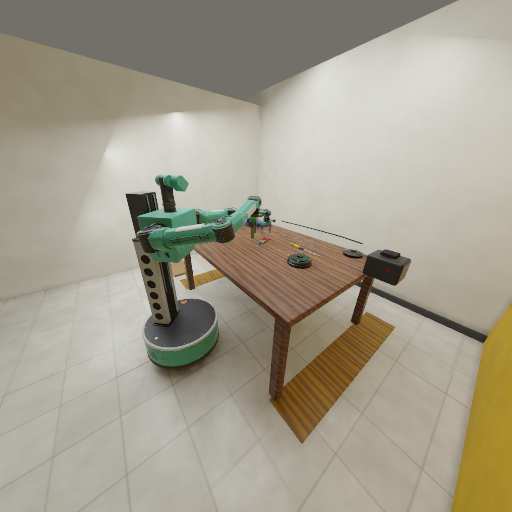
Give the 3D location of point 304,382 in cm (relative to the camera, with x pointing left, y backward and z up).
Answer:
(-35.1, -134.8, -91.5)

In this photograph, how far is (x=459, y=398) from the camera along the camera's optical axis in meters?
1.280

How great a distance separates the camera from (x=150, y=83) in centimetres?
223.1

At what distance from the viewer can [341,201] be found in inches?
97.14

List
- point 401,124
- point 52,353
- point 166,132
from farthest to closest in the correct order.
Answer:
point 166,132
point 401,124
point 52,353

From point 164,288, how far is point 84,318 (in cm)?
124.1

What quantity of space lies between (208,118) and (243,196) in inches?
50.79

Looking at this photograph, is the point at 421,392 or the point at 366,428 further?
the point at 421,392

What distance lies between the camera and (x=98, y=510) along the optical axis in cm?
82.9

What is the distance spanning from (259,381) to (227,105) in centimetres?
355.9

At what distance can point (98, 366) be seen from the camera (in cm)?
142.8

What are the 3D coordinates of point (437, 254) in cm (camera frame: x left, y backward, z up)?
(-179.4, -184.2, 1.5)

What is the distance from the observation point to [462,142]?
1.553m

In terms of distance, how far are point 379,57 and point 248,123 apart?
1.888 metres

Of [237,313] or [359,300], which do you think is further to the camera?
[237,313]

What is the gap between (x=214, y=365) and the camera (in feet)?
4.777

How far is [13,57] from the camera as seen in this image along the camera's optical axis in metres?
1.637

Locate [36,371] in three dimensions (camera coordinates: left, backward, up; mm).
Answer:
(1627, -1382, -856)

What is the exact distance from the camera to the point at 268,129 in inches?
124.13

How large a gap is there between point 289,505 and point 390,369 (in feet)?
3.653

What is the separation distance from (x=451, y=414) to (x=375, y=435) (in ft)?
1.851

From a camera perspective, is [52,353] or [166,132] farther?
[166,132]

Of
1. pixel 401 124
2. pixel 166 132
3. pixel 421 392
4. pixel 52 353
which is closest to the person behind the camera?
pixel 421 392
